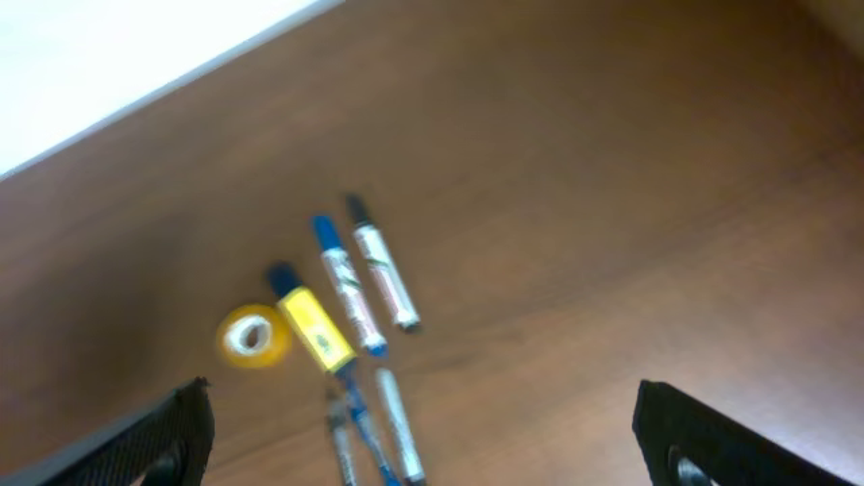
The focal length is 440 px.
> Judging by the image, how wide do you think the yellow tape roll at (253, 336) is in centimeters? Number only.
6.2
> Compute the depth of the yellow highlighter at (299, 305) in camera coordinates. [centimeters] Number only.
38.2
